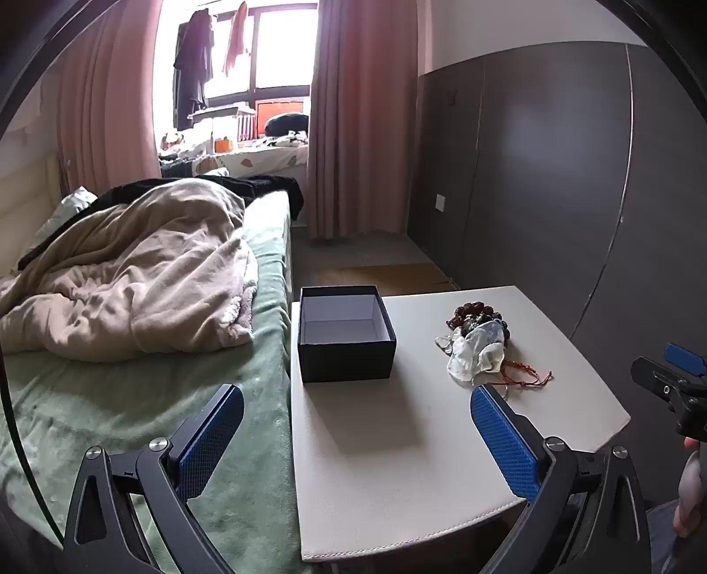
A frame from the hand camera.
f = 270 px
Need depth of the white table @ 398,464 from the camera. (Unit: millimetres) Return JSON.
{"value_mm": 225}

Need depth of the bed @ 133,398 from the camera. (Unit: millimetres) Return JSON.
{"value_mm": 250}

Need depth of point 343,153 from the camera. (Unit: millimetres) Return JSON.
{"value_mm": 1432}

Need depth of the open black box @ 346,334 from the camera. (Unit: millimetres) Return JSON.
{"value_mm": 375}

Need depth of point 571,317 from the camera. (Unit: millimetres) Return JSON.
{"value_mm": 652}

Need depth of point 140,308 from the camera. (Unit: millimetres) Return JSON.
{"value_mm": 291}

